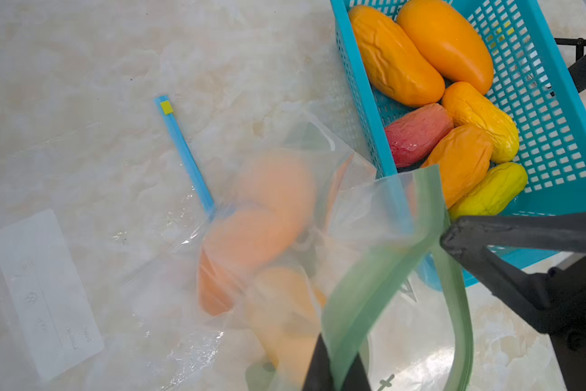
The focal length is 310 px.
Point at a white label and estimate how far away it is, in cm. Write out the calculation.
Position in the image: (60, 330)
Endpoints: (21, 220), (72, 366)
Apparent size = √((72 - 21)² + (366 - 220)²) = 155 px
Physical size ≈ 13.6 cm
Depth = focal length · physical size / apparent size = 310 · 13.6 / 155 = 27.2 cm
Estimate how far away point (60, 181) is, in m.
0.305
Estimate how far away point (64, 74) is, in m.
0.329
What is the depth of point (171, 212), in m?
0.321
